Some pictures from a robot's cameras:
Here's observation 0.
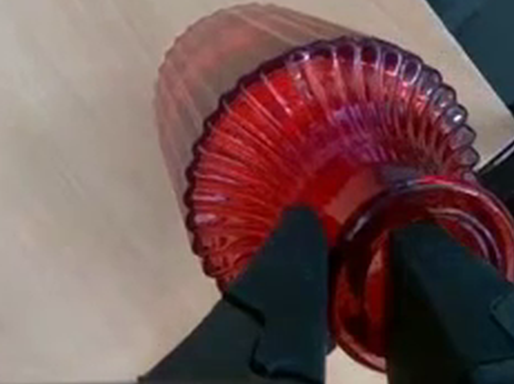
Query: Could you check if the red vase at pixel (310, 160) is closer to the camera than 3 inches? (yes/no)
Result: No
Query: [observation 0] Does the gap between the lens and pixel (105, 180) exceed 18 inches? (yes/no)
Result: No
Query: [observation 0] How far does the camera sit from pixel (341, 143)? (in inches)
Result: Approx. 4.8 inches
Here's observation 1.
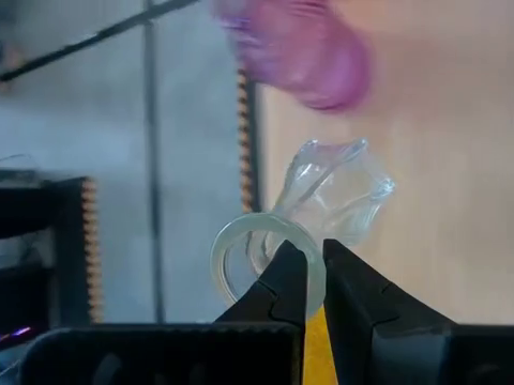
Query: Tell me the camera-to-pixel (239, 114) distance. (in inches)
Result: Approx. 61.9 inches
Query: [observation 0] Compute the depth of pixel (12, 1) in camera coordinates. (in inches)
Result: Approx. 9.2 inches
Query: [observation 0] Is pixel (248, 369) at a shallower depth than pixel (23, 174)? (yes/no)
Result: Yes
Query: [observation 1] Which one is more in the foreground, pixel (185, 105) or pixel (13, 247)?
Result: Pixel (185, 105)
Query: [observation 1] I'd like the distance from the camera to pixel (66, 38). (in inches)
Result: Approx. 93.4 inches
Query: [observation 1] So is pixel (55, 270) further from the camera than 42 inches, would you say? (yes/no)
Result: Yes
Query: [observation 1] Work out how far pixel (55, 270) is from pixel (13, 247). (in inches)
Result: Approx. 18.1 inches
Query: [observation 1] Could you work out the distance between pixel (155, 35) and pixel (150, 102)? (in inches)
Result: Approx. 13.7 inches
